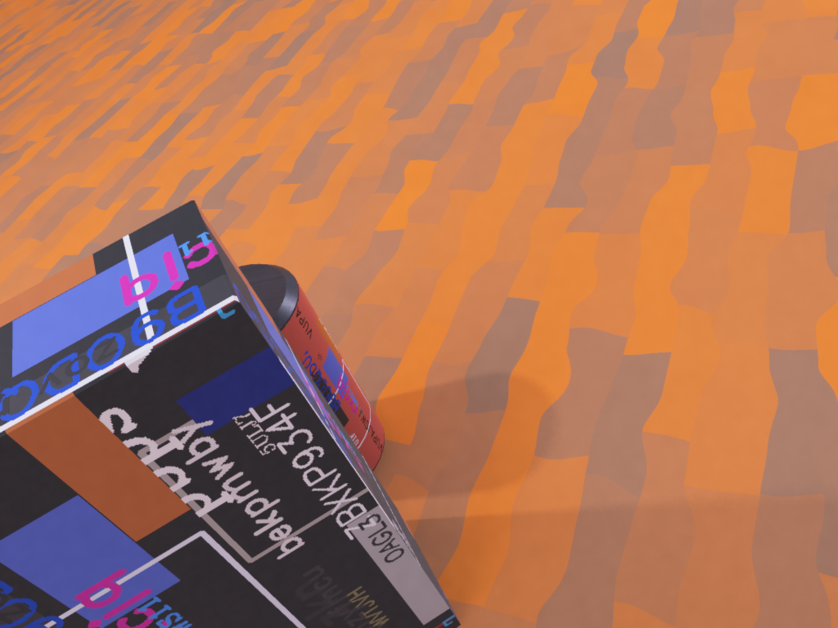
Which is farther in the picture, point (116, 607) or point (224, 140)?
point (224, 140)

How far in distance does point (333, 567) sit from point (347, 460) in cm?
5.2

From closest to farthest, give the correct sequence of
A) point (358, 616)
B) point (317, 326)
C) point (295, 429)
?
point (295, 429)
point (358, 616)
point (317, 326)

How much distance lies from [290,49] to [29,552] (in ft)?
2.555

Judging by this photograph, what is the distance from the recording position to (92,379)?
7.10 inches

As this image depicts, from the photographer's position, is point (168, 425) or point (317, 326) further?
point (317, 326)

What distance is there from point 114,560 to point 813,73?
0.537m

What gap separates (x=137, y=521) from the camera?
0.688 feet

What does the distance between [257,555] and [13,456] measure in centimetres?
8.7

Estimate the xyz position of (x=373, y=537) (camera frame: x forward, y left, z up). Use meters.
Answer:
(0.260, 0.016, -0.080)

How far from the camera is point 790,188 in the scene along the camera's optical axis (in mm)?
444

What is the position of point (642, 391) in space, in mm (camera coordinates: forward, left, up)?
(376, -116, -40)

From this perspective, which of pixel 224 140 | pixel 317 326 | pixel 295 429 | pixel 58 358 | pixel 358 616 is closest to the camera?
pixel 58 358

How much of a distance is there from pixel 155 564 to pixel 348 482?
63 mm

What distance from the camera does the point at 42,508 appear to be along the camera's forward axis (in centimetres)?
19.3

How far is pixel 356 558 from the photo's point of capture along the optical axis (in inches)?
10.34

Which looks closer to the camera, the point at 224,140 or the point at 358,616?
the point at 358,616

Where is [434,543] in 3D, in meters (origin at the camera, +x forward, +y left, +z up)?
(0.353, -0.008, -0.112)

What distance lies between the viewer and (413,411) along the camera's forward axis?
416mm

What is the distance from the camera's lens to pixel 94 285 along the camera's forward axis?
0.695 ft

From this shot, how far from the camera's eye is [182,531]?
219mm

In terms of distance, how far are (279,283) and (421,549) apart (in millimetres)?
146

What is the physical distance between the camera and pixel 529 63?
0.660 m
